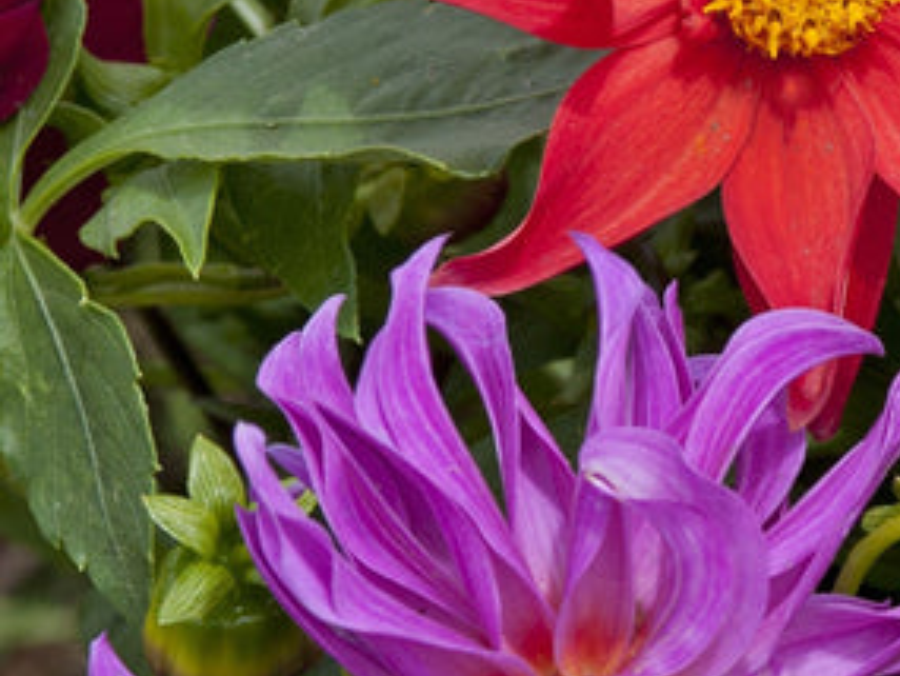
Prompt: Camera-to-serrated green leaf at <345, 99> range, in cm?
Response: 42.3 cm.

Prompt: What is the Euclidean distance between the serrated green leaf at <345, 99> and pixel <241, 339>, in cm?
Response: 11.9 cm.

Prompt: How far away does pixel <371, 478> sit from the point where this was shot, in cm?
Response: 38.3 cm.

